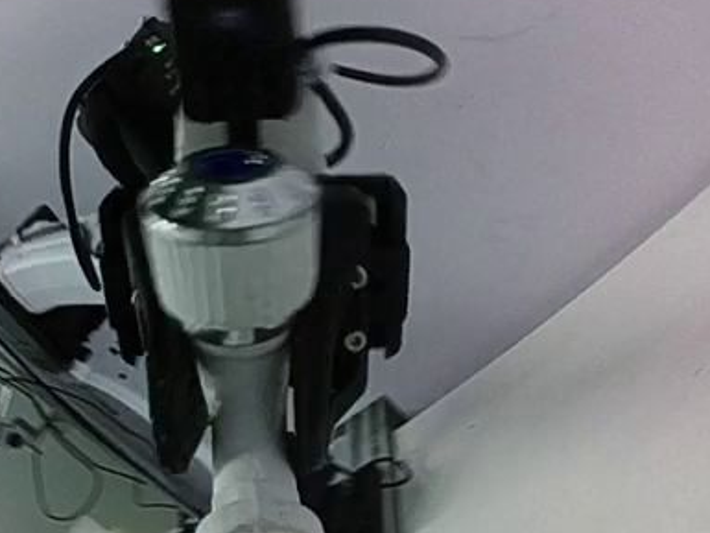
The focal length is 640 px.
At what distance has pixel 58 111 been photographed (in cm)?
62.8

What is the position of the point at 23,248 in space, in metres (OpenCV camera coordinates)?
(-0.240, -0.015, 0.418)

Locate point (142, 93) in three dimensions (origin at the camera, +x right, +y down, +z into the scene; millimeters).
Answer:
(-87, -74, 249)

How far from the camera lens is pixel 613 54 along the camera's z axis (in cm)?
60.8

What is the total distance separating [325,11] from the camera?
1.976 feet

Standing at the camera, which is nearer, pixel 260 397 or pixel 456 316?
pixel 260 397

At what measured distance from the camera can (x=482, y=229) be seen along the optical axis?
2.248ft

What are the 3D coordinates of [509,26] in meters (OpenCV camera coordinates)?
(0.161, -0.241, 0.604)

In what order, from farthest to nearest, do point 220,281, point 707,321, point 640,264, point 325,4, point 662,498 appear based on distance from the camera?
1. point 640,264
2. point 325,4
3. point 707,321
4. point 662,498
5. point 220,281

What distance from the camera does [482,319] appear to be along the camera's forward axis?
0.730 m

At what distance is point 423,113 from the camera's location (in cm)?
64.0

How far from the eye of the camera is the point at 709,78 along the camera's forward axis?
0.609m

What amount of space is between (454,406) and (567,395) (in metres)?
0.158

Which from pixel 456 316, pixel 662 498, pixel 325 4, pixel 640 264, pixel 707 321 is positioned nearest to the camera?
pixel 662 498

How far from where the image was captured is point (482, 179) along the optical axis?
2.179 feet

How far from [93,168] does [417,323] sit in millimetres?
405

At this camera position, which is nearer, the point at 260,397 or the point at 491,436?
the point at 260,397

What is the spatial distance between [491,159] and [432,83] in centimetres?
10.0

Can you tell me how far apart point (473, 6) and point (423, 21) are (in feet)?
0.174

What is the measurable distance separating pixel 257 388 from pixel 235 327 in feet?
0.053

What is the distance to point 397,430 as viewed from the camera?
0.759 meters

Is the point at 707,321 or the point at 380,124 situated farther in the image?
the point at 380,124

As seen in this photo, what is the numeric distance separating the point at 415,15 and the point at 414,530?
1.677 feet
